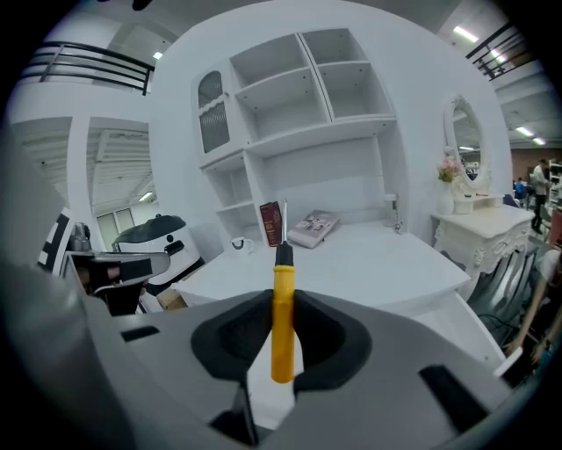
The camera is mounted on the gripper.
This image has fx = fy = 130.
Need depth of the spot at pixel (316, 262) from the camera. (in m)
~0.474 meters

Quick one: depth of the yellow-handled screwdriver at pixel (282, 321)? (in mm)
~95 millimeters

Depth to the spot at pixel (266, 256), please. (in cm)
~60.8 centimeters

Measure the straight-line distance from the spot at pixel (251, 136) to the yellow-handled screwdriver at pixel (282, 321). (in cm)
~81.2 centimeters

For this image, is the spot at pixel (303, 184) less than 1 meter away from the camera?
yes

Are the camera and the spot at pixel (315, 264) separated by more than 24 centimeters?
yes

